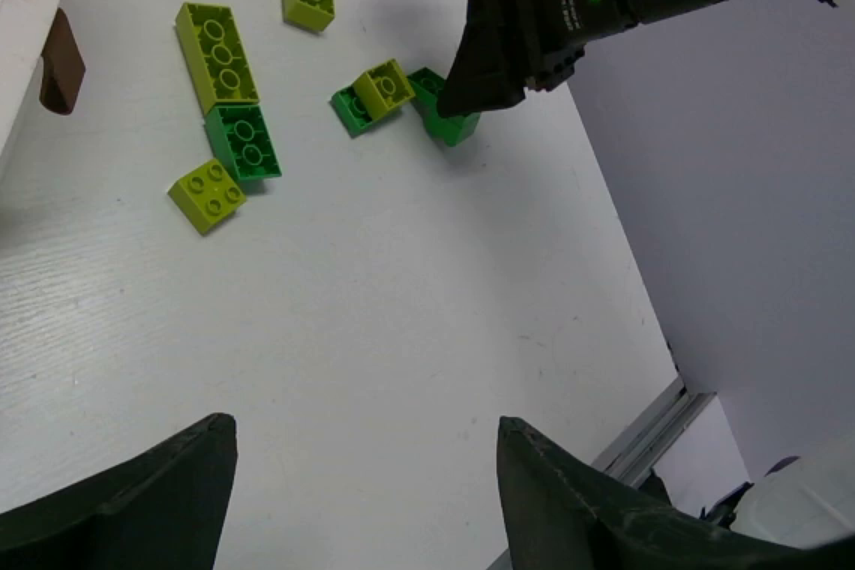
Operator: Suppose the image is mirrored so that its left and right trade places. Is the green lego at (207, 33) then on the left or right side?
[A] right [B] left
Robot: A
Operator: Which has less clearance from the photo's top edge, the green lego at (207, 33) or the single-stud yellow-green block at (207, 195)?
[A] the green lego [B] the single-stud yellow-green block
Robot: A
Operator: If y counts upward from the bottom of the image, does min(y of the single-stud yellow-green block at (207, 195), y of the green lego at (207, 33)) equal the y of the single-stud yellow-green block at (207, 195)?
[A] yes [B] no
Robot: A
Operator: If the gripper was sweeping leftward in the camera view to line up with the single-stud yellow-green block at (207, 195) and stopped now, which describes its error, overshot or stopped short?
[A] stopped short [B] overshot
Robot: A
